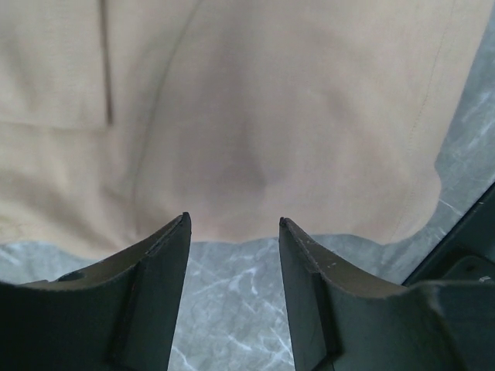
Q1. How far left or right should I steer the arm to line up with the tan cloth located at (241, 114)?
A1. Roughly 0.3 centimeters to the right.

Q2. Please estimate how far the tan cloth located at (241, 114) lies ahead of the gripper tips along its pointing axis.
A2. Roughly 4.8 centimeters.

